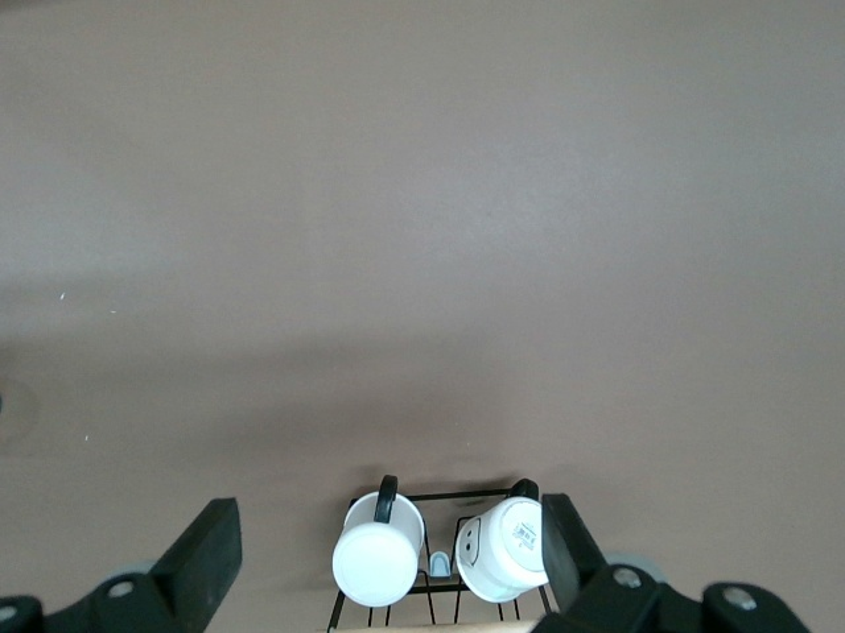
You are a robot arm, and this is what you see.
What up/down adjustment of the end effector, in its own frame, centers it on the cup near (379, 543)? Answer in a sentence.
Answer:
I'd say 20 cm down.
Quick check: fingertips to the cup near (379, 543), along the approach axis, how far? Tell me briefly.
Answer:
Approximately 32 cm.
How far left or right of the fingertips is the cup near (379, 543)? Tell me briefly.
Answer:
Probably 3 cm left.
